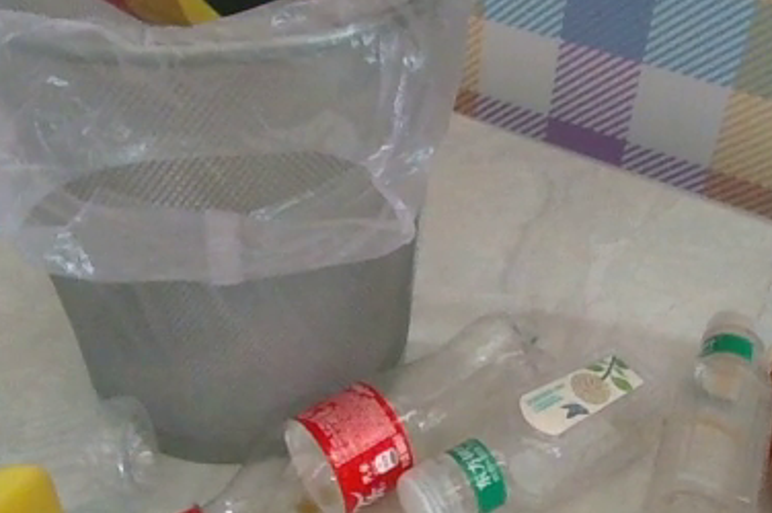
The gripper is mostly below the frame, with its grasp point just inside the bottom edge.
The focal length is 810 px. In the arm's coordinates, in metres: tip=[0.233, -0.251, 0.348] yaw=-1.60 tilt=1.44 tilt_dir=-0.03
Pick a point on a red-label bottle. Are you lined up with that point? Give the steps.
Red-label bottle: pixel (343, 448)
Spot straight below the gripper: below the image
Error right in the image ≈ -0.048 m
Error up in the image ≈ 0.222 m
Image right, in the arm's axes = (cos(yaw), sin(yaw)) = (cos(-1.60), sin(-1.60)) = (-0.029, -1.000)
Image up, in the arm's axes = (-sin(yaw), cos(yaw)) = (1.000, -0.029)
Move = error right × image right + error up × image up = -0.048 × (-0.029, -1.000) + 0.222 × (1.000, -0.029) = (0.223, 0.042) m
Goal = tip + move = (0.233, -0.251) + (0.223, 0.042) = (0.456, -0.209) m
Length of the move = √(0.223² + 0.042²) = 0.227 m
Lined up (within 0.02 m)? 0.227 ≥ 0.02, so no
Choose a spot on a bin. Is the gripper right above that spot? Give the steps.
Bin: pixel (224, 325)
Spot straight below the gripper: below the image
Error right in the image ≈ -0.108 m
Error up in the image ≈ 0.243 m
Image right, in the arm's axes = (cos(yaw), sin(yaw)) = (cos(-1.60), sin(-1.60)) = (-0.029, -1.000)
Image up, in the arm's axes = (-sin(yaw), cos(yaw)) = (1.000, -0.029)
Move = error right × image right + error up × image up = -0.108 × (-0.029, -1.000) + 0.243 × (1.000, -0.029) = (0.246, 0.101) m
Goal = tip + move = (0.233, -0.251) + (0.246, 0.101) = (0.479, -0.150) m
Length of the move = √(0.246² + 0.101²) = 0.266 m
Lined up (within 0.02 m)? 0.266 ≥ 0.02, so no
